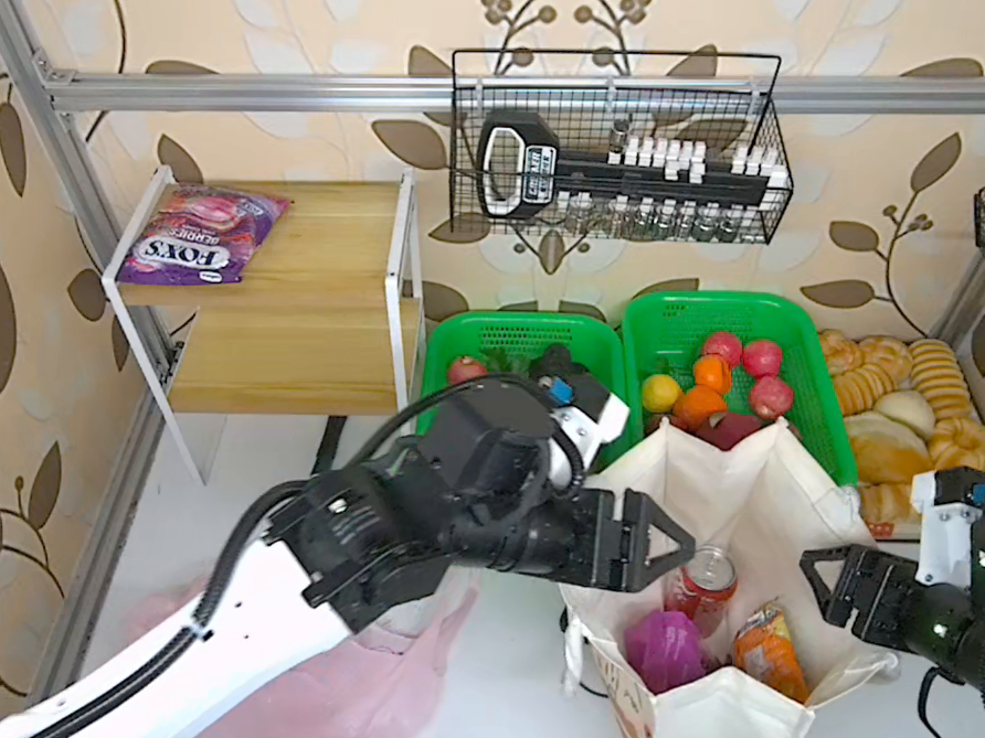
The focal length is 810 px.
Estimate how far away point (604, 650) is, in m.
0.66
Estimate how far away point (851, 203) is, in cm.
106.3
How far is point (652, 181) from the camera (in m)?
0.85
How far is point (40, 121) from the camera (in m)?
0.94
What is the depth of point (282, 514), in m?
0.46
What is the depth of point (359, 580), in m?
0.43
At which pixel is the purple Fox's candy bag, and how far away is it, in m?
(199, 234), 0.851 m
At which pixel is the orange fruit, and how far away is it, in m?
(712, 372), 1.138 m
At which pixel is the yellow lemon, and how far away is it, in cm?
(662, 392), 112.5 cm
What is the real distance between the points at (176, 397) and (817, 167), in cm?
83.8
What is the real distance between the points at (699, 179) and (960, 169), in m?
0.42
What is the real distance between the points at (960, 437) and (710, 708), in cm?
63.9
